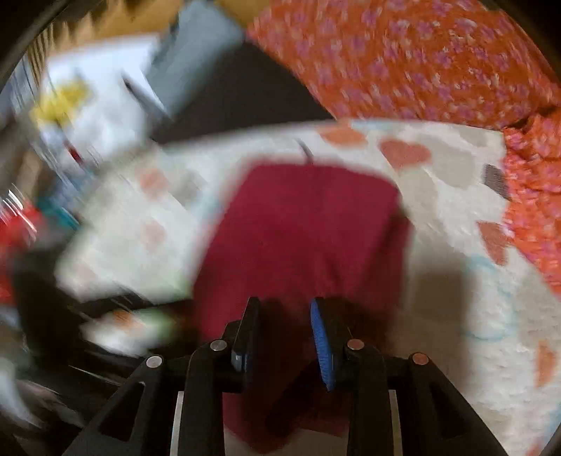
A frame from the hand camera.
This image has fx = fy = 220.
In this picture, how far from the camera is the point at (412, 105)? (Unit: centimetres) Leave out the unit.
30.1
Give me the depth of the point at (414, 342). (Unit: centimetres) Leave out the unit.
15.3
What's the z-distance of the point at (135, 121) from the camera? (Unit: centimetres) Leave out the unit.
54.7
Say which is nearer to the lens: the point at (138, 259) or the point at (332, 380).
point at (332, 380)
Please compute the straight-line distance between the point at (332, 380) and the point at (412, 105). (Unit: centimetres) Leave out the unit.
47.3
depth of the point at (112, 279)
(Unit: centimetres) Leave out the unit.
33.6
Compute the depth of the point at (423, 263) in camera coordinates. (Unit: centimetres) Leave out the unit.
18.8
